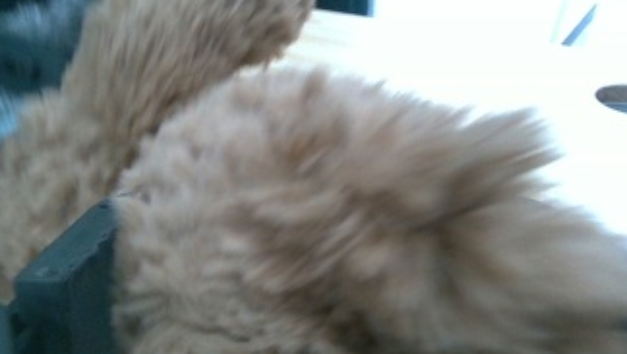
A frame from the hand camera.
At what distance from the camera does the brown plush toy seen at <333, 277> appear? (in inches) about 2.8 in
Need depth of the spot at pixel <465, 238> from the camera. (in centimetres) about 7.1 cm
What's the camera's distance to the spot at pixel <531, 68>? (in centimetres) about 37.6 cm
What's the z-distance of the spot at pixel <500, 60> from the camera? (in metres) about 0.391 m
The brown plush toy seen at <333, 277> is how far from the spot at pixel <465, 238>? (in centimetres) about 2.2 cm
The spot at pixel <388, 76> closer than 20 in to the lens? yes
